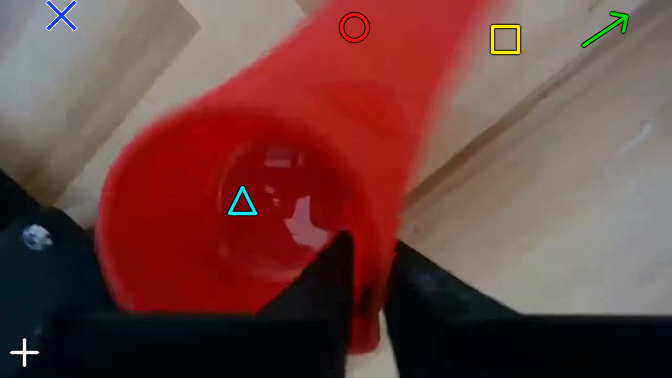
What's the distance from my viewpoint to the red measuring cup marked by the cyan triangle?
Around 12.4cm.
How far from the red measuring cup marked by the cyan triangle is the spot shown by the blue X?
Best guess: 9.3cm.
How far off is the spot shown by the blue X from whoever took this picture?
12.2cm or so.
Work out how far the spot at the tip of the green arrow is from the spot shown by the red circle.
I'd say 8.5cm.
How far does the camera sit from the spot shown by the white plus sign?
12.0cm from the camera.
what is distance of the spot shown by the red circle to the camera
11.2cm.
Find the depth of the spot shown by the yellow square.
Approximately 11.0cm.
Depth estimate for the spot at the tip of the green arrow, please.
10.5cm from the camera.
